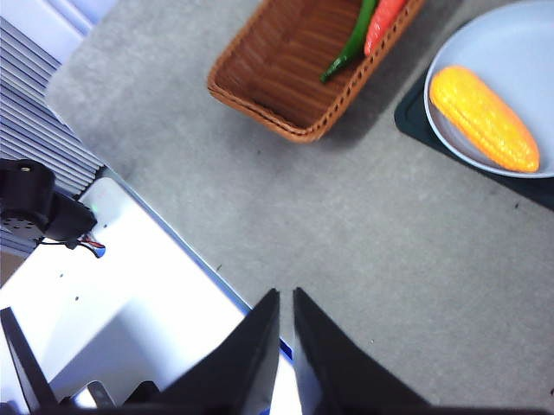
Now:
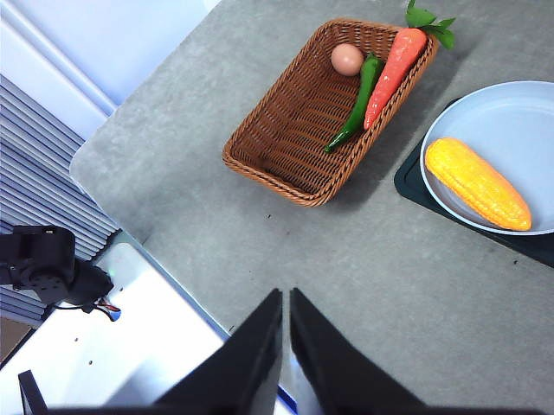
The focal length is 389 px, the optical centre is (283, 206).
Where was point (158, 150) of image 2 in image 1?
[138, 77]
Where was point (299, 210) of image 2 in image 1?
[290, 146]
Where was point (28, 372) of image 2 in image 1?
[9, 309]
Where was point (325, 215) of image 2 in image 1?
[319, 152]
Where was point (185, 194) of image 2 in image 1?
[169, 127]
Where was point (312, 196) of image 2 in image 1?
[304, 131]
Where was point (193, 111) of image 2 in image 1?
[175, 31]
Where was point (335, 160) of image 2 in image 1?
[331, 90]
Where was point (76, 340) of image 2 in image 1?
[61, 276]
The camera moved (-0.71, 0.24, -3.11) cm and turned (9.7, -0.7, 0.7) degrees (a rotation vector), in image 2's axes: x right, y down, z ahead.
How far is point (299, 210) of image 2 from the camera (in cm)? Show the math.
In image 1: (290, 146)
Lens distortion: small
Corrected for the turn = (290, 146) rotated by (-9.7, 0.7, -0.7) degrees = (294, 212)
Disparity in x = 294 − 299 = -5 px, too small to triangulate
Estimated depth ≈ 53.7 cm
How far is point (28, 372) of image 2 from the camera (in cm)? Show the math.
In image 1: (9, 309)
Lens distortion: small
Corrected for the turn = (9, 309) rotated by (-9.7, 0.7, -0.7) degrees = (1, 386)
Disparity in x = 1 − 28 = -27 px
Pixels from centre = 1 − 283 = -282 px
Depth = (focal length × move right − pixels from centre × move ahead) / disparity = (389 × (-0.71) − (-282) × (-3.11)) / (-27) = (-276.19 − 877.02) / (-27) = -1153.21 / (-27) = 42.7 cm
